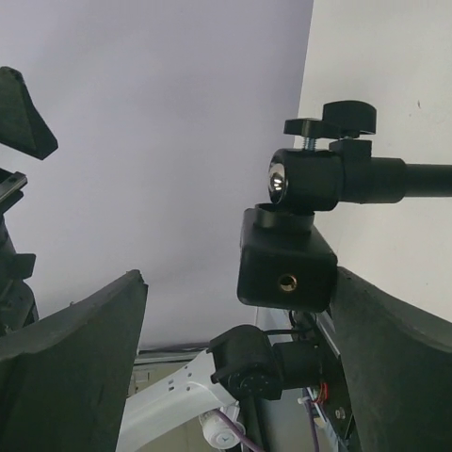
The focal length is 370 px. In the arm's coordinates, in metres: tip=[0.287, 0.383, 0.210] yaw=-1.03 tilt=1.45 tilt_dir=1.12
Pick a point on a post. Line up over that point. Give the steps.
Post: at (437, 179)
Going straight down, the gripper lands: right of the image
Gap right in the image: about 0.001 m
Gap up in the image: about 0.044 m
Image right, in the arm's axes = (cos(yaw), sin(yaw)) = (cos(-1.03), sin(-1.03)) = (0.515, -0.857)
Image up, in the arm's axes = (-sin(yaw), cos(yaw)) = (0.857, 0.515)
Move = gap right * image right + gap up * image up = 0.001 * (0.515, -0.857) + 0.044 * (0.857, 0.515) = (0.038, 0.022) m
Target = tip + move = (0.287, 0.383) + (0.038, 0.022) = (0.325, 0.405) m
Length of the move = sqrt(0.038^2 + 0.022^2) = 0.044 m
Lined up before moving (within 0.02 m)? 0.044 >= 0.02, so no
